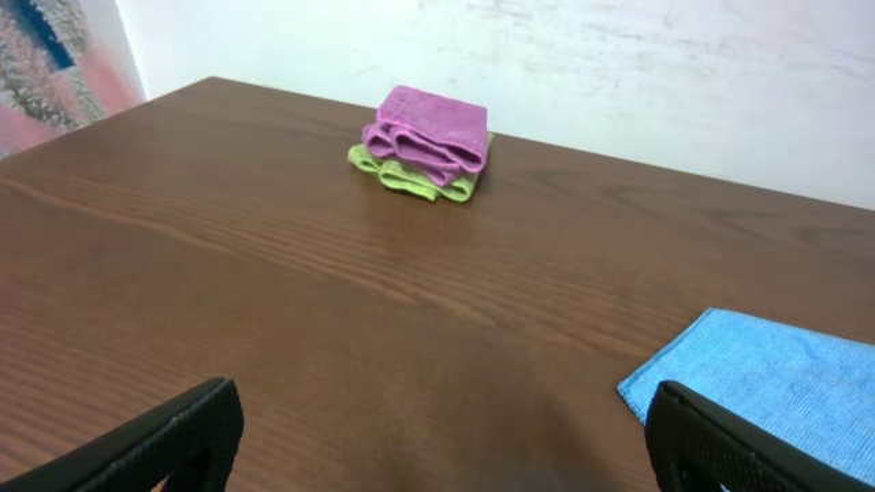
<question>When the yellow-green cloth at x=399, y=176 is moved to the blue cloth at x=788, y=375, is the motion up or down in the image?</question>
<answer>Down</answer>
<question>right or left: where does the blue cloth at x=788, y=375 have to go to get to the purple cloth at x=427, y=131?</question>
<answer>Left</answer>
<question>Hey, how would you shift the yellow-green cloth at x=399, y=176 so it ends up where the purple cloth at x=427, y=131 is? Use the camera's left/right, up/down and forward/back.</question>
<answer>Right 2.8 cm, then up 4.0 cm, then back 2.0 cm</answer>
